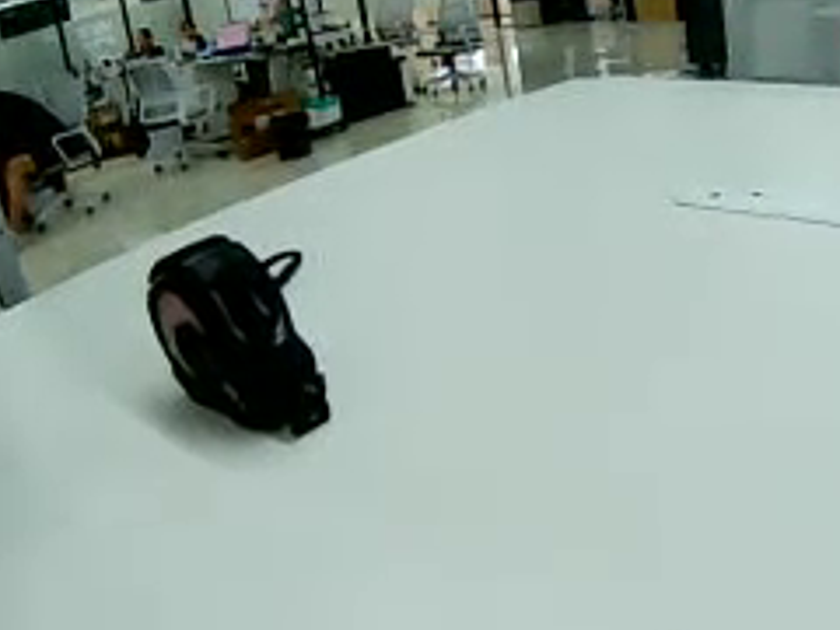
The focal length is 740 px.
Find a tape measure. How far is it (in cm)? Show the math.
Position in the image: (236, 334)
Opposite edges: (213, 235), (252, 427)
Apparent span = √((252 − 213)² + (427 − 235)²) = 196 px
Actual span ≈ 9.5 cm
Depth = focal length × actual span ÷ apparent span = 740 × 9.5 ÷ 196 = 35.9 cm
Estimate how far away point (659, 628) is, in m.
0.204
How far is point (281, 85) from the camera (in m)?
5.185
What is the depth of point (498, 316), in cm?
42.1
